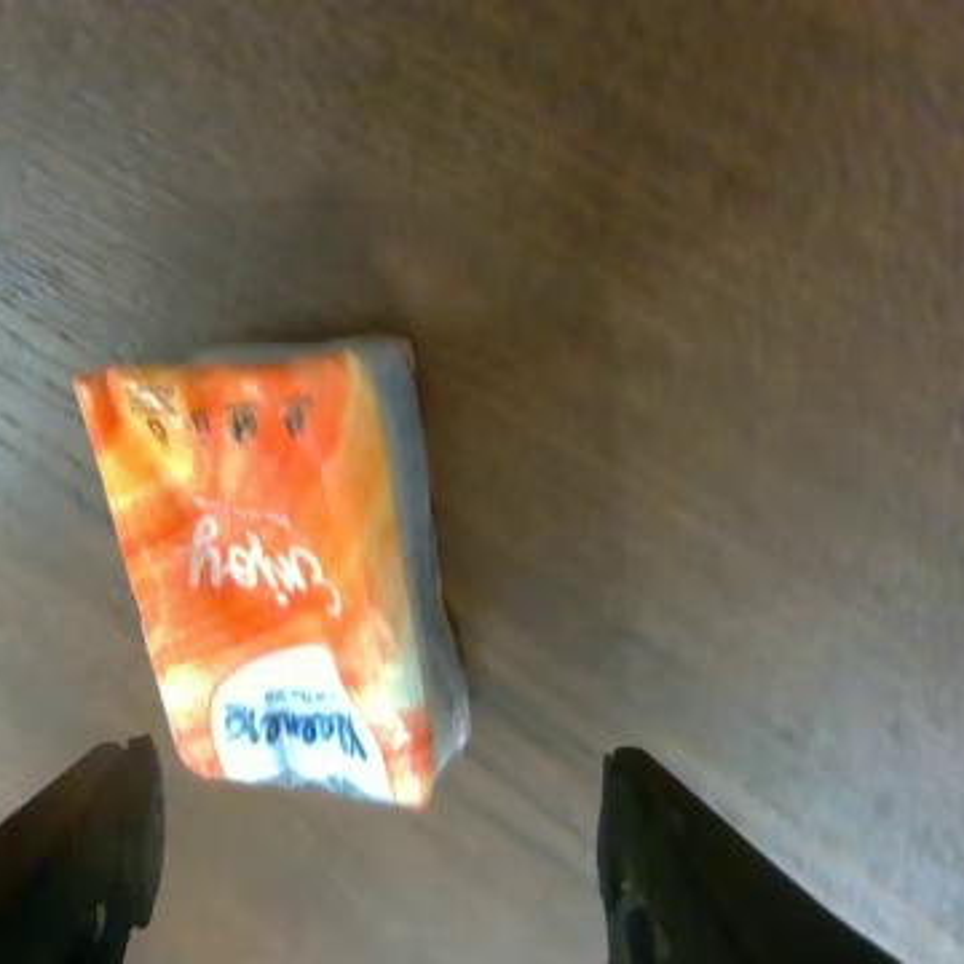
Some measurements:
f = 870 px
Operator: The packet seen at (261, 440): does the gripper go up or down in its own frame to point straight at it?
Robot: up
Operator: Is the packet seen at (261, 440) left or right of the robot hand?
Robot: left
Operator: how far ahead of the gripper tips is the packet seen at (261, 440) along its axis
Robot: around 4.6 centimeters
